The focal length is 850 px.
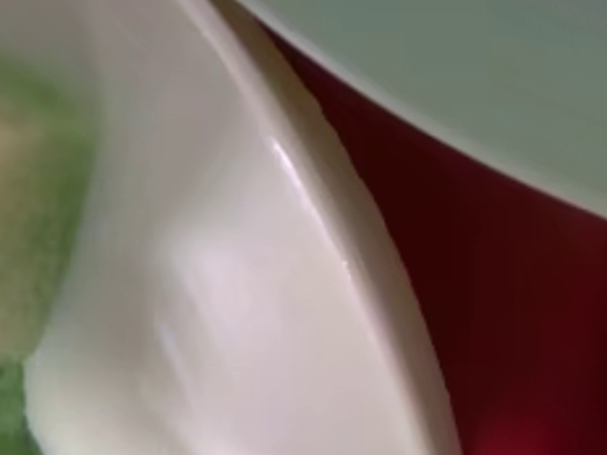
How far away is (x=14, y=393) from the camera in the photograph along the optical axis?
0.412 ft

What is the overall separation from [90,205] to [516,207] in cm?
5.8

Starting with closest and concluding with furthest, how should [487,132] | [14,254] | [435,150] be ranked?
[487,132], [435,150], [14,254]

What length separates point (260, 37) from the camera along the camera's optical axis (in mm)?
97

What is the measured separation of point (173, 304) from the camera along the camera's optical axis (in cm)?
11.4

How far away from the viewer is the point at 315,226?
98 mm

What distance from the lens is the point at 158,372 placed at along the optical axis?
0.117m

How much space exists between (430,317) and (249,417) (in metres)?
0.029

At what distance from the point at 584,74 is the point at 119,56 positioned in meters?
0.061

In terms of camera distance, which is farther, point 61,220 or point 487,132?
point 61,220

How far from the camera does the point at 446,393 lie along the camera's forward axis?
0.306ft

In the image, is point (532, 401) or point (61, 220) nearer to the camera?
point (532, 401)

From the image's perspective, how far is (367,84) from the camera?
73 mm

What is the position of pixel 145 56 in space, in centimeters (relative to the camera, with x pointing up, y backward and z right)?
(2.0, -10.8, -1.8)

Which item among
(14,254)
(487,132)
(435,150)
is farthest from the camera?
(14,254)

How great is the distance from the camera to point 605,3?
7.2cm

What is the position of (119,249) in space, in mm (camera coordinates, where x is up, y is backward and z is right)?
(-3, -117, -23)

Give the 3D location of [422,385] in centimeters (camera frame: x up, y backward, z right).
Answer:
(-1.7, -9.3, 1.3)

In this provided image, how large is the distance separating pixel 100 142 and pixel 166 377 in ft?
0.103

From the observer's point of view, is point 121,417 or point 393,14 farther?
point 121,417

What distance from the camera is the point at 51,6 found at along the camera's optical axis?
0.114 meters

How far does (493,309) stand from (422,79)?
32mm
